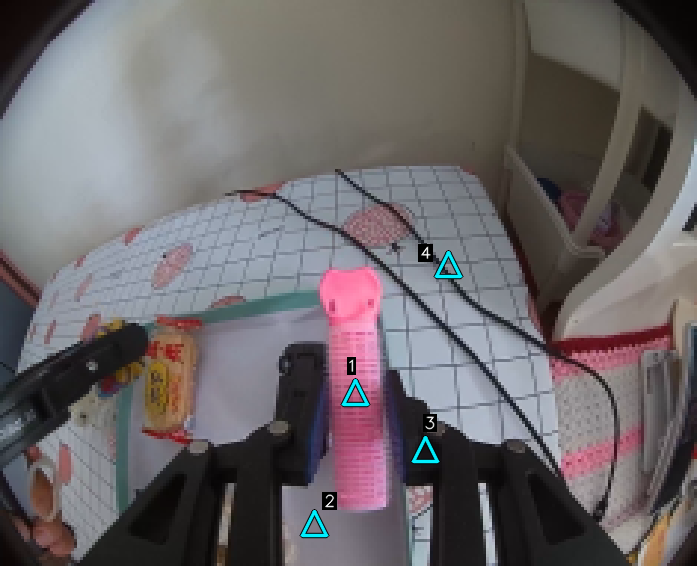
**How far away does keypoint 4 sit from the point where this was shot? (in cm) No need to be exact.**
21

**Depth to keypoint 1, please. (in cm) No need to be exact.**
11

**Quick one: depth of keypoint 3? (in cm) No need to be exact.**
7

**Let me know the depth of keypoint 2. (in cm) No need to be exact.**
13

